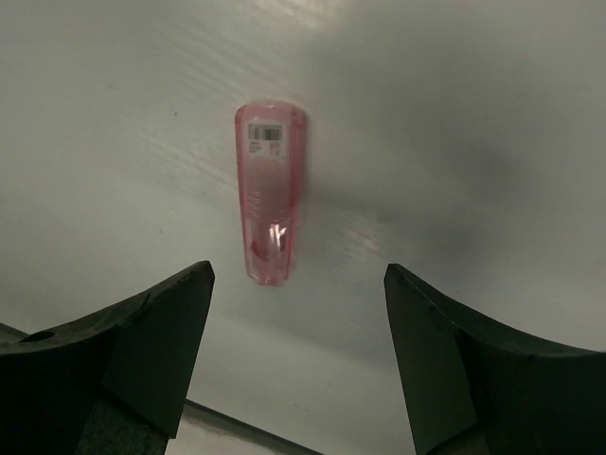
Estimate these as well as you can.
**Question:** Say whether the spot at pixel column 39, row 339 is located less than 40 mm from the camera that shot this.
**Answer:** No.

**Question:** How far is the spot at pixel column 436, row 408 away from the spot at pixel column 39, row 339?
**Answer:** My estimate is 90 mm.

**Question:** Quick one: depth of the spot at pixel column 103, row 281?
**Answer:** Approximately 200 mm.

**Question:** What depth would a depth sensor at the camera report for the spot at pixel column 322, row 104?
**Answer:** About 151 mm.

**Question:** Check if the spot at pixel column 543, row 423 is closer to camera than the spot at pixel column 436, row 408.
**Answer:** Yes.

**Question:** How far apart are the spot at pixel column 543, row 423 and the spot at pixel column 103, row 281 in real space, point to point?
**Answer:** roughly 207 mm

